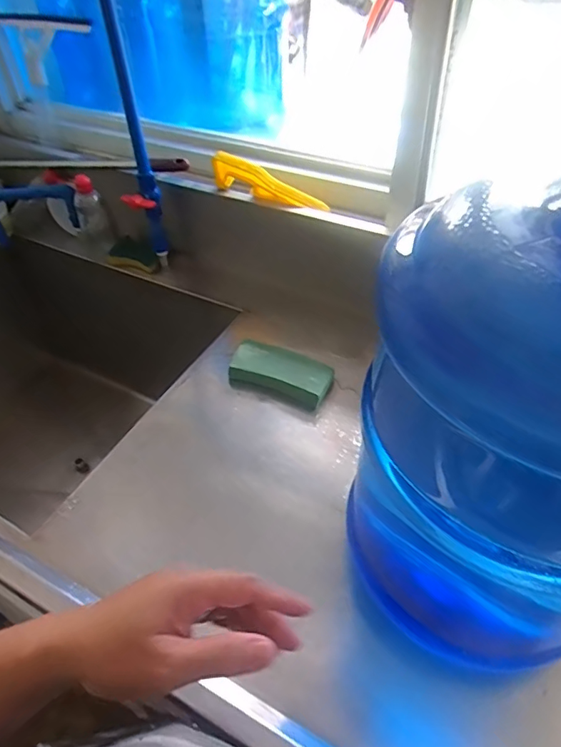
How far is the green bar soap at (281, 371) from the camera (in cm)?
74.0
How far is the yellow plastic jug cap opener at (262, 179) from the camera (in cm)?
82.9
